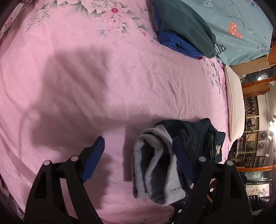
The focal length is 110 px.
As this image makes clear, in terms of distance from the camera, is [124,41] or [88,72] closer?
[88,72]

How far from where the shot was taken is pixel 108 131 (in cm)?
12.6

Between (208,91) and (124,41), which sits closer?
(124,41)

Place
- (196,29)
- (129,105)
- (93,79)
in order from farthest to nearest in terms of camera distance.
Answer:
1. (196,29)
2. (129,105)
3. (93,79)

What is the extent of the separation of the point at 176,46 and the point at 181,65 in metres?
0.053

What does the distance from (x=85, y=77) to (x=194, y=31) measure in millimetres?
280

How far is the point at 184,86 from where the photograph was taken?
9.25 inches

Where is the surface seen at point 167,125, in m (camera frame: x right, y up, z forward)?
(0.043, -0.022, 0.150)

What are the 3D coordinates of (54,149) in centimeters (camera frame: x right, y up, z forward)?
(-9.5, -4.5, 8.6)

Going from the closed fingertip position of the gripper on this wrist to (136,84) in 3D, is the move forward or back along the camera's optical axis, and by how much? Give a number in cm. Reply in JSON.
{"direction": "forward", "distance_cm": 2.6}

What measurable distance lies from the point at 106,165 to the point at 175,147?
86 mm

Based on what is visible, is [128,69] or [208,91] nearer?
[128,69]

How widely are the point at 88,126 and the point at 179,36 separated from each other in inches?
10.10

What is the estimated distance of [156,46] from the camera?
0.198 meters

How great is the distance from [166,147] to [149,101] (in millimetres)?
80

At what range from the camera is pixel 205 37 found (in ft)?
0.711

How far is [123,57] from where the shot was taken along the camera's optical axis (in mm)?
149

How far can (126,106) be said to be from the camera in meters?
0.144

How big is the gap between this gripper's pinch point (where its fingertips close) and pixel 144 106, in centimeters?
5.1

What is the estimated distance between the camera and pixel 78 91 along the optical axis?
0.110m

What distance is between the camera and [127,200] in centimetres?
12.1

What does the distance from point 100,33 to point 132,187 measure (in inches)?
9.61

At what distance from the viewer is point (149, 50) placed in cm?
18.3

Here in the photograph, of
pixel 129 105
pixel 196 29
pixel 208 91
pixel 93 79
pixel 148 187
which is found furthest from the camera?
pixel 208 91

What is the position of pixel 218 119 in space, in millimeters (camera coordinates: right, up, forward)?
(379, -44, 392)

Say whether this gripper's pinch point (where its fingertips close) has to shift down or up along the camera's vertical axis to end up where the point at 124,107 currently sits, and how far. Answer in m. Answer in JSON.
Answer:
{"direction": "up", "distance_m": 0.038}

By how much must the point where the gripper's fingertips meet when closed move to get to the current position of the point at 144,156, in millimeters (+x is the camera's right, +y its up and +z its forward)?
(8, -19, -14)
